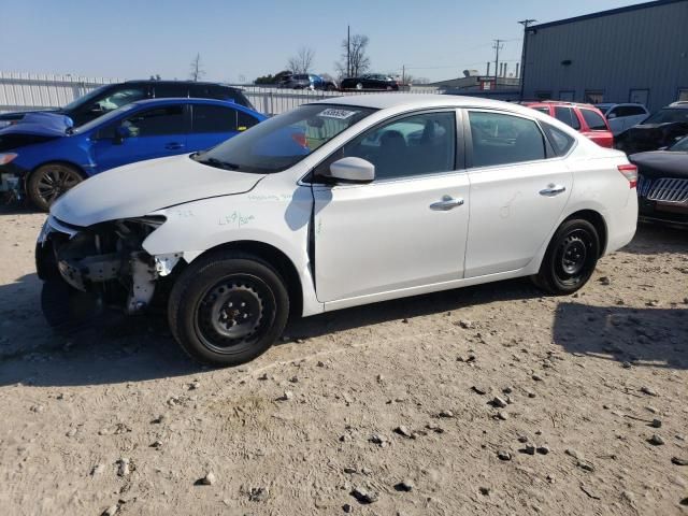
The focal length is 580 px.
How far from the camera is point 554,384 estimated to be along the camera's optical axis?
3686 millimetres

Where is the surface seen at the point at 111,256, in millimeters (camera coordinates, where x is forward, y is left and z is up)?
(3506, 1400, 10)

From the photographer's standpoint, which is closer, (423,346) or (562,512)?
(562,512)

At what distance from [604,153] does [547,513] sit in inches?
143

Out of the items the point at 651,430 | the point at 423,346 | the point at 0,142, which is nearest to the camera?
the point at 651,430

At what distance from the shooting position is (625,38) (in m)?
27.8

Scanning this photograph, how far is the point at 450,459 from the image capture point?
2.91 m

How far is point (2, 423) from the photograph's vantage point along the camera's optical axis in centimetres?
310

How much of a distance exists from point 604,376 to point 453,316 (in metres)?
1.28

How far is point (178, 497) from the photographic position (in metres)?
2.60

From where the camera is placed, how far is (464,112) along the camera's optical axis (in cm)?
444

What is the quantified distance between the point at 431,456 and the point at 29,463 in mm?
1952

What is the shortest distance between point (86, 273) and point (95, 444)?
100 cm

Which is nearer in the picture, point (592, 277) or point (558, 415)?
point (558, 415)

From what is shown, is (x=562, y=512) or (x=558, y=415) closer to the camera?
(x=562, y=512)

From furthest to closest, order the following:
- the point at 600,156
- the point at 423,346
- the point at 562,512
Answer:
the point at 600,156, the point at 423,346, the point at 562,512

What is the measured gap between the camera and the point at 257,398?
343 cm

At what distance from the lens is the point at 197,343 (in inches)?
141

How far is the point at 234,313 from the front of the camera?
3.68m

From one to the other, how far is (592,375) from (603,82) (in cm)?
2930

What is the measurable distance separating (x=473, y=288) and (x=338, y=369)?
2.08m

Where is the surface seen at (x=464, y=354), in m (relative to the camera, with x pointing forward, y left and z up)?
(4.08, -0.85, -0.67)

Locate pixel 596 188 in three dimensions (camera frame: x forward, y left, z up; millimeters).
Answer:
(5023, -2172, 597)
